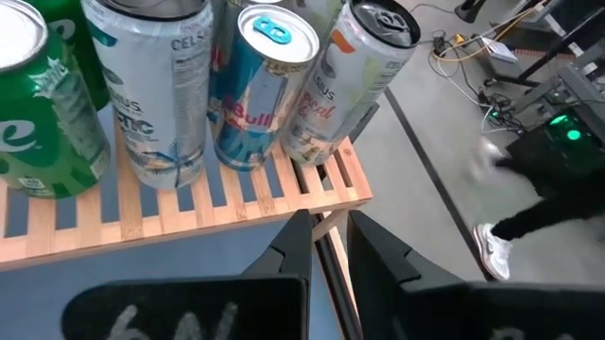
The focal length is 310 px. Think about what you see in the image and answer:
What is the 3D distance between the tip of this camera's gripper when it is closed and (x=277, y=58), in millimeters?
114

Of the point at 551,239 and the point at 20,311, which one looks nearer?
the point at 20,311

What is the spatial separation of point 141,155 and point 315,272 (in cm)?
30.8

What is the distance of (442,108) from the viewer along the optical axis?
7.608 ft

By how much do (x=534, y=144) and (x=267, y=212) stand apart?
2.600 m

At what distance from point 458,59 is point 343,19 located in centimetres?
310.4

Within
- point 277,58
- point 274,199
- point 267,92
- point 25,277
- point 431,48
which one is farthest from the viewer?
point 431,48

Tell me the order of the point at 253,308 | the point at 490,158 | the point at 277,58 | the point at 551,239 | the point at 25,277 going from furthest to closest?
the point at 490,158, the point at 551,239, the point at 25,277, the point at 277,58, the point at 253,308

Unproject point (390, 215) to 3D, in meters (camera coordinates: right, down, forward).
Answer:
(0.444, 0.234, 1.613)

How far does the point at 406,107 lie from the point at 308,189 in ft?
6.742

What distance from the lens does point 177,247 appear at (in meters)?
0.390

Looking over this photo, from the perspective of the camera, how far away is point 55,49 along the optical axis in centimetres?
14.4

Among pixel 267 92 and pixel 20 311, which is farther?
pixel 20 311

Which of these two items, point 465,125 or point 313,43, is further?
point 465,125

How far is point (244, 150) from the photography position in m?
0.260

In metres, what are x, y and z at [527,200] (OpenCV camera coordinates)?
(1.521, 0.201, 2.084)

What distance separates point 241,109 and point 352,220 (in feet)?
0.494

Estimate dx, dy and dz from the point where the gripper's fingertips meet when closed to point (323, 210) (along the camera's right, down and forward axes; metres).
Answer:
(0.006, 0.020, 0.199)

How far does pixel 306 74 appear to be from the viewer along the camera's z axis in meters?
0.204

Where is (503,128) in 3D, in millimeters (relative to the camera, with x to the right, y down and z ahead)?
(1605, -350, 2468)

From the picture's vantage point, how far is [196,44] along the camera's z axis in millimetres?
148

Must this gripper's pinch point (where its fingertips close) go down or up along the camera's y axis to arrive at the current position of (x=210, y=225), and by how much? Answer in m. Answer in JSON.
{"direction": "down", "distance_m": 0.026}

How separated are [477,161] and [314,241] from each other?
2.062 metres

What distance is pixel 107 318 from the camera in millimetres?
35

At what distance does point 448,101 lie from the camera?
7.897ft

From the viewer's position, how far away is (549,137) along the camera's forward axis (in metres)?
2.142

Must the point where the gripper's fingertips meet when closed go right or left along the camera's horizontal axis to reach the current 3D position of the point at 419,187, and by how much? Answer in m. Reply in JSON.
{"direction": "right", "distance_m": 0.651}
